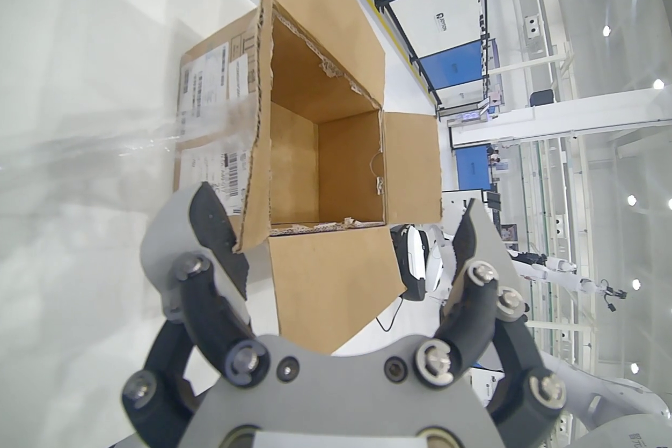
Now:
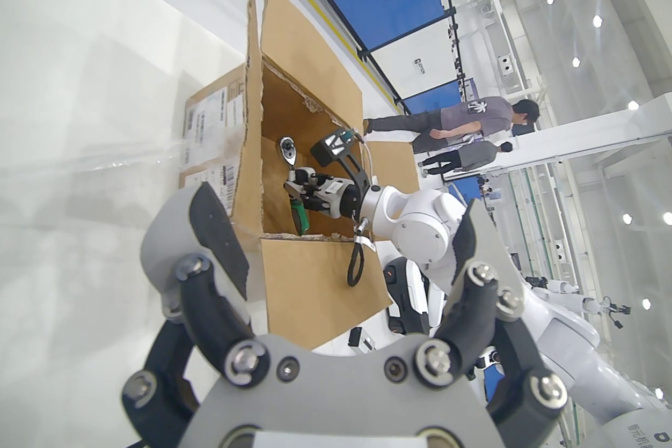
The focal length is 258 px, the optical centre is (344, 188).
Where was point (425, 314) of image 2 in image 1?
[422, 280]
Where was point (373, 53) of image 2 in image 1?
[392, 4]
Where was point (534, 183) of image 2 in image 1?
[544, 157]
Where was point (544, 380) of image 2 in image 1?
on the gripper
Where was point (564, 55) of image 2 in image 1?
[595, 22]
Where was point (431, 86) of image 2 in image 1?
[451, 45]
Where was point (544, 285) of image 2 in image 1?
[543, 262]
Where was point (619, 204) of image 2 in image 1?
[626, 184]
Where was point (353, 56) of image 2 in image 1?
[371, 5]
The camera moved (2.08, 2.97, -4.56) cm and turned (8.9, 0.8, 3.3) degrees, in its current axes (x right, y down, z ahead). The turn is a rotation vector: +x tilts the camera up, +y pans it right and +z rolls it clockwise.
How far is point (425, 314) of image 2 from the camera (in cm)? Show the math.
In image 1: (422, 280)
Lens distortion: small
Without the rotation = (422, 280) rotated by (-8.9, -0.8, -3.3) degrees = (430, 323)
Parallax in y = 323 - 314 = 9 px, too small to triangulate
Estimated depth ≈ 217.3 cm
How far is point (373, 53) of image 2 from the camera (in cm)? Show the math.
In image 1: (392, 4)
Lens distortion: small
Without the rotation = (392, 4) rotated by (-8.9, -0.8, -3.3) degrees = (376, 57)
Parallax in y = 57 - 53 = 4 px, too small to triangulate
Estimated depth ≈ 307.0 cm
